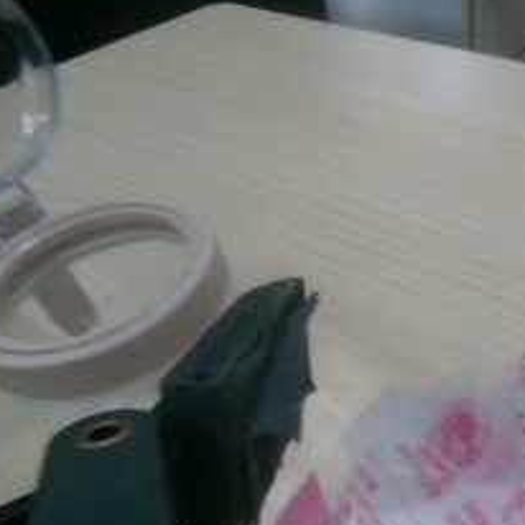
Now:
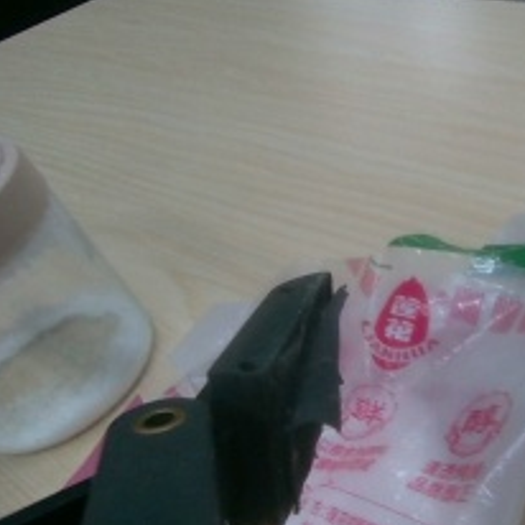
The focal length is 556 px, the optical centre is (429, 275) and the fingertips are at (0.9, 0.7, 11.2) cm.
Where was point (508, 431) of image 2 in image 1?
out of view
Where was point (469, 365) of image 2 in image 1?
out of view
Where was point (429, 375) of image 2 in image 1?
out of view
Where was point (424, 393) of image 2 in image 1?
out of view
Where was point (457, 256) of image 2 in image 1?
out of view
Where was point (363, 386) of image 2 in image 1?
[523, 478]
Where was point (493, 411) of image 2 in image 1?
out of view
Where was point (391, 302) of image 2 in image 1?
out of view
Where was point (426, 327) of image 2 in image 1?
out of view
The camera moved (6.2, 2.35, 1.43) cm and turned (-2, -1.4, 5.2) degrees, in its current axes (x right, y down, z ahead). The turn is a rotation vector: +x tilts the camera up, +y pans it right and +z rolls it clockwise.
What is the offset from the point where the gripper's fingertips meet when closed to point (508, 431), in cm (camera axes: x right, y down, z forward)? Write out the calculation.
Same point in image 1: out of view, so can't triangulate
Estimated depth ~ 12.5 cm
Right of the camera = (x - centre x) * depth / focal length = (508 - 429) * 12.5 / 556 = 1.8 cm
Down from the camera = (y - centre y) * depth / focal length = (431 - 275) * 12.5 / 556 = 3.5 cm
Offset = (right, down, depth) - fingertips = (1.8, 3.5, 12.5) - (0.9, 0.7, 11.2) = (0.9, 2.8, 1.3) cm
Between the fingers? no
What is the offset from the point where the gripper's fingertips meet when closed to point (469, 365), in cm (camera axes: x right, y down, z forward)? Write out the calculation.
Same point in image 1: out of view, so can't triangulate
Estimated depth ~ 15.1 cm
Right of the camera = (x - centre x) * depth / focal length = (469 - 429) * 15.1 / 556 = 1.1 cm
Down from the camera = (y - centre y) * depth / focal length = (365 - 275) * 15.1 / 556 = 2.4 cm
Offset = (right, down, depth) - fingertips = (1.1, 2.4, 15.1) - (0.9, 0.7, 11.2) = (0.2, 1.7, 3.9) cm
Between the fingers? no
